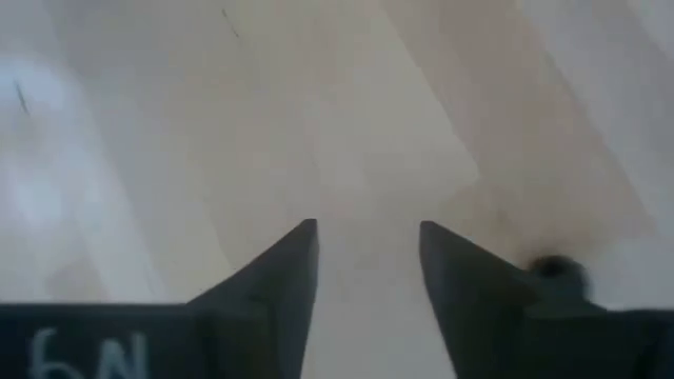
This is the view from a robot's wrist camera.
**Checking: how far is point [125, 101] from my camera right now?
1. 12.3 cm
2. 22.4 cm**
2.

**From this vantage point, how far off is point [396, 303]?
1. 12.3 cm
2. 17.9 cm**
2.

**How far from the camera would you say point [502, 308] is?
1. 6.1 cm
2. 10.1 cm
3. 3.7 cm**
1.

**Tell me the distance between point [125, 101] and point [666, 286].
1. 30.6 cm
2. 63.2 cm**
1.

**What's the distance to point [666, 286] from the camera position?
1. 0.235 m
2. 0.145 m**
2.

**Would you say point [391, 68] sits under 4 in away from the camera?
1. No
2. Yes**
1.

